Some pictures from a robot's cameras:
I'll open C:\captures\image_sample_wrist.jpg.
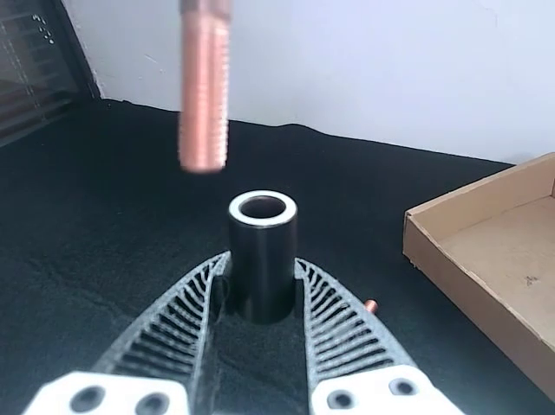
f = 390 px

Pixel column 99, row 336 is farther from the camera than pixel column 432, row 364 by 0.065 m.
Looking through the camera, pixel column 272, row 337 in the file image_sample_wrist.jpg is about 0.289 m away.
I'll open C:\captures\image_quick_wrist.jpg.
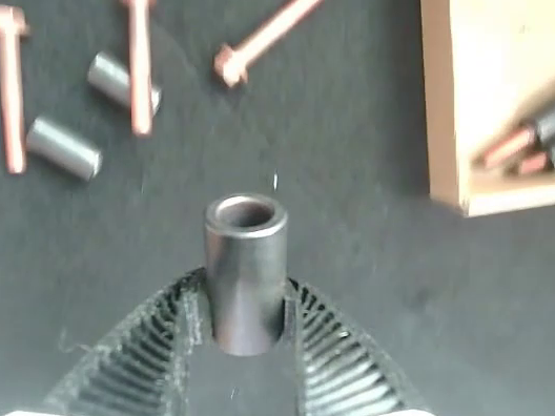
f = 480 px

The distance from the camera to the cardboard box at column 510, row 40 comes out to 0.284 m.
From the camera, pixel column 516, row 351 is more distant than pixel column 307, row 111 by 0.043 m.
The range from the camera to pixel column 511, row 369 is 0.319 m.
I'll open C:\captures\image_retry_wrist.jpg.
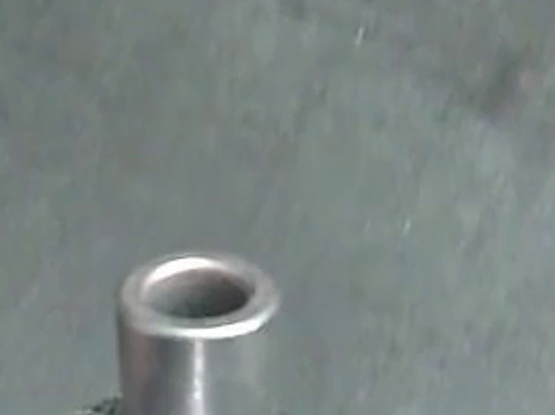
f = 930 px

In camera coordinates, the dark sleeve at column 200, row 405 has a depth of 0.109 m.
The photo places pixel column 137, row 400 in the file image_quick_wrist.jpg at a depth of 0.084 m.
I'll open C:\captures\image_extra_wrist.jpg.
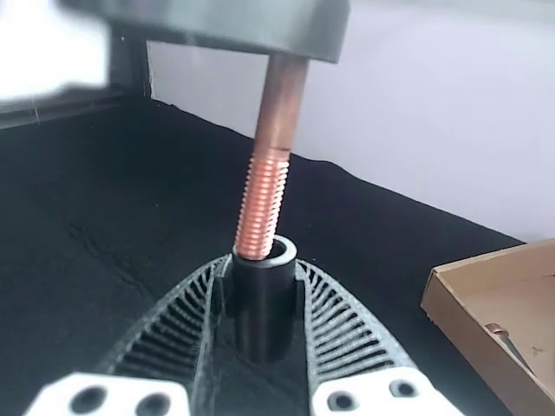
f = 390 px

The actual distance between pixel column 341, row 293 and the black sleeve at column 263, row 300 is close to 0.024 m.
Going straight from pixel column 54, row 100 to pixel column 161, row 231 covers 0.385 m.
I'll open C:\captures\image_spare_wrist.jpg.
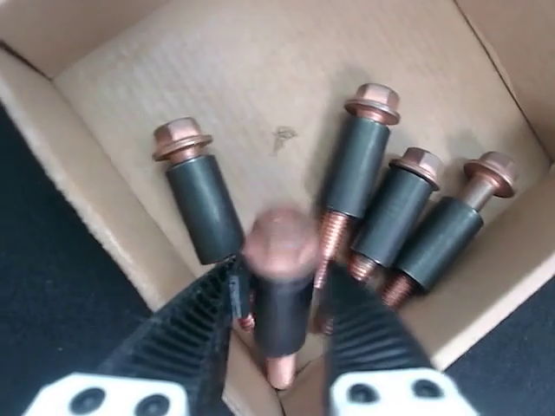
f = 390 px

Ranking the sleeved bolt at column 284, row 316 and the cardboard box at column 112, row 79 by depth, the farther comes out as the cardboard box.
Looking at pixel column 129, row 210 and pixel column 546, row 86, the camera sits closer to pixel column 129, row 210.
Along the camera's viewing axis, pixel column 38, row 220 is 0.149 m out.
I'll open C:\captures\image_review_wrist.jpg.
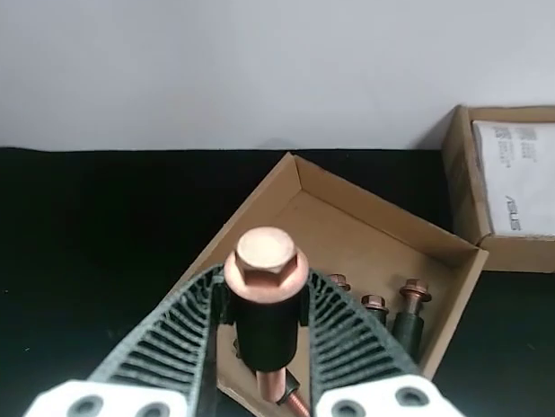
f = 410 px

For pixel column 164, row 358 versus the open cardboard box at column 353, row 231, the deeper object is the open cardboard box at column 353, row 231.
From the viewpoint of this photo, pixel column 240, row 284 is 0.116 m away.
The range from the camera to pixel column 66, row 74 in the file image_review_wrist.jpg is 0.319 m.
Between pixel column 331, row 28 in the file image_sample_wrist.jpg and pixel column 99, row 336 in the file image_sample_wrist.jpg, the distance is 0.363 m.
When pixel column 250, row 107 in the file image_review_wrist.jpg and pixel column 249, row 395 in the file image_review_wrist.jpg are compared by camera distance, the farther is pixel column 250, row 107 in the file image_review_wrist.jpg.
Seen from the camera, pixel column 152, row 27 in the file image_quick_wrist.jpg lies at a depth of 0.254 m.
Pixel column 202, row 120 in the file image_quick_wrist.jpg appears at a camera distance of 0.265 m.
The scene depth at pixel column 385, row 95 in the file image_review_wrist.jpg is 0.317 m.
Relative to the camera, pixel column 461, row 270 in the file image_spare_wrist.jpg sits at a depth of 0.152 m.
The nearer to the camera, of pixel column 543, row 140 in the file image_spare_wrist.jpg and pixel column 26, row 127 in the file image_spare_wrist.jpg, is pixel column 26, row 127 in the file image_spare_wrist.jpg.
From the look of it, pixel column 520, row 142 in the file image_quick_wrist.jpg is 0.289 m from the camera.
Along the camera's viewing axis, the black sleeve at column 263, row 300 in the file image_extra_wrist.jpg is 0.119 m out.
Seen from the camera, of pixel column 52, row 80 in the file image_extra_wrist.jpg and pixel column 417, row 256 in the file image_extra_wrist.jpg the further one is pixel column 52, row 80 in the file image_extra_wrist.jpg.
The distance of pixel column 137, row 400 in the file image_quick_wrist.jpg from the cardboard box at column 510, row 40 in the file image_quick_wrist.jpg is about 0.287 m.
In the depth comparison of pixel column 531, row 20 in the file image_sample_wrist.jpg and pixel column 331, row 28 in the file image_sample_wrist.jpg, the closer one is pixel column 531, row 20 in the file image_sample_wrist.jpg.
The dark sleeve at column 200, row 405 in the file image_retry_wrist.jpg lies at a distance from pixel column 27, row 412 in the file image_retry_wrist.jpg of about 0.119 m.
